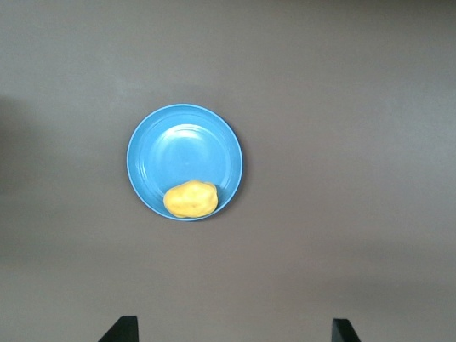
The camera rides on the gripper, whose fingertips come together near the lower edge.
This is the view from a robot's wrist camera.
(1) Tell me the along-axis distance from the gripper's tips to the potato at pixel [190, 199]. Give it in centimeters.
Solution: Roughly 38.7 cm.
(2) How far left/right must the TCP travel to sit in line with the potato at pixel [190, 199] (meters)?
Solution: It's 0.099 m to the left.
